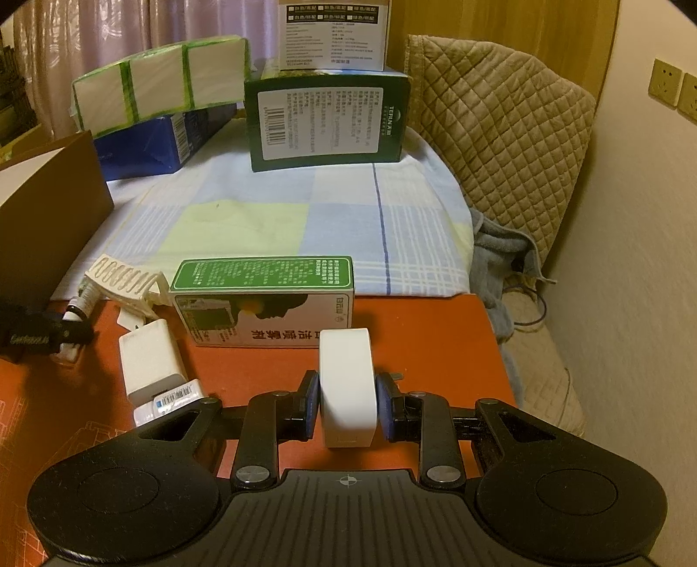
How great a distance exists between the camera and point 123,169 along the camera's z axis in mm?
379

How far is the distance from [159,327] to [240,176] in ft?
0.85

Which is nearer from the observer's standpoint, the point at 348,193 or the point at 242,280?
the point at 242,280

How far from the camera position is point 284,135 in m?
0.36

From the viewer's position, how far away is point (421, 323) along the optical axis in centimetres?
24.2

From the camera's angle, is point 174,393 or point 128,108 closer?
point 174,393

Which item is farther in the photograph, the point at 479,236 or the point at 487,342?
the point at 479,236

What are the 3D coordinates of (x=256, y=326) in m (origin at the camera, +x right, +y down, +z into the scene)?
(-0.058, 0.015, 0.203)

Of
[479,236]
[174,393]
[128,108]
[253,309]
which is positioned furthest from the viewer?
[479,236]

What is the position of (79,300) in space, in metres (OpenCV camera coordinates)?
(-0.227, -0.002, 0.206)

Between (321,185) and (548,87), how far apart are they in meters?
0.49

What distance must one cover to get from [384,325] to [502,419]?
162 mm

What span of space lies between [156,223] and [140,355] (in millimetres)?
200

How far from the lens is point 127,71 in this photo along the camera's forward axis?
26.4 centimetres

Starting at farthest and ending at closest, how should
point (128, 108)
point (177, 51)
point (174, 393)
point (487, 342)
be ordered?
point (128, 108)
point (177, 51)
point (487, 342)
point (174, 393)

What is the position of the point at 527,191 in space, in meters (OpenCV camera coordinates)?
(0.377, -0.232, 0.581)

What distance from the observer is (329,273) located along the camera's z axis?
0.19 metres

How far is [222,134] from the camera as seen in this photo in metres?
0.49

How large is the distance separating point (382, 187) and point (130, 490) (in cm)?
37.8

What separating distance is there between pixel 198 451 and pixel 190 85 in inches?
17.48

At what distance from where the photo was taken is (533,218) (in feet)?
2.03

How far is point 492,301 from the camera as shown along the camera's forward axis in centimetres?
63.9

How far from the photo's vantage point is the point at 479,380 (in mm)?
209
